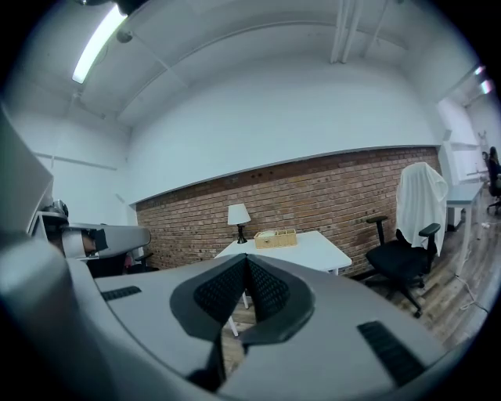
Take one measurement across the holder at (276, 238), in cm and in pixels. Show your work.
Physical span ~ 29.3 cm
Opposite edges: (254, 240), (295, 237)
Span in pixels = sqrt((295 - 254)**2 + (240 - 237)**2) = 41 px
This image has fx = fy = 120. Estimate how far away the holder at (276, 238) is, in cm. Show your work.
Depth = focal length * physical span / span in pixels = 120 * 29.3 / 41 = 85.8 cm
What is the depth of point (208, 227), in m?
1.33
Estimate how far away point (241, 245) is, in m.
0.98
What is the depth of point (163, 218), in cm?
152.5
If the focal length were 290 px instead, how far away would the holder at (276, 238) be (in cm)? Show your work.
Depth = focal length * physical span / span in pixels = 290 * 29.3 / 41 = 207.2 cm
